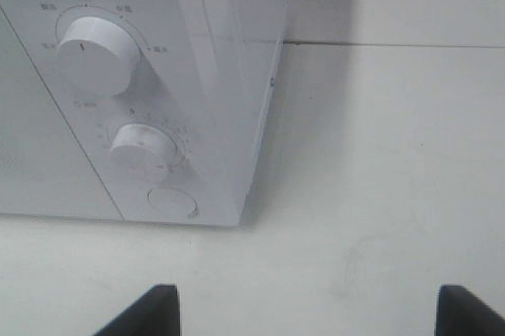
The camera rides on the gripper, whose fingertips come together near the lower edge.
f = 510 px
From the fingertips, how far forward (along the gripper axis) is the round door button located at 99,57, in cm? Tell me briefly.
16.0 centimeters or so.
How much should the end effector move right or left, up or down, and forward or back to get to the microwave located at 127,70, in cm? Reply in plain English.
8.8 centimeters left, 3.4 centimeters up and 16.4 centimeters forward in the gripper frame.
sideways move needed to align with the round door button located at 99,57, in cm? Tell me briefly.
Approximately 9.9 centimeters left.
